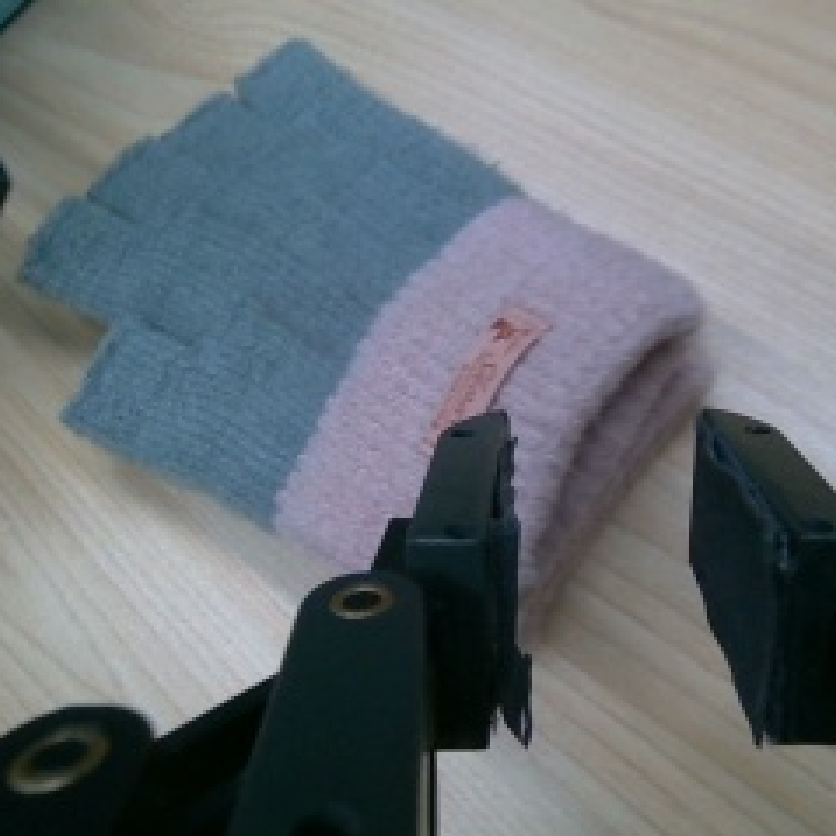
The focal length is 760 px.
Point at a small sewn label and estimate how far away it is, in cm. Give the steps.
Location: (515, 327)
Endpoints: (428, 445), (529, 312)
Span in the image = sqrt((529 - 428)^2 + (445 - 312)^2) = 167 px
Real span: about 3.0 cm
Depth = focal length * real span / span in the image = 760 * 3.0 / 167 = 13.7 cm
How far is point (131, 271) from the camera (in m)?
0.19
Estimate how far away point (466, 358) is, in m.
0.14
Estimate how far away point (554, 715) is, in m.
0.15
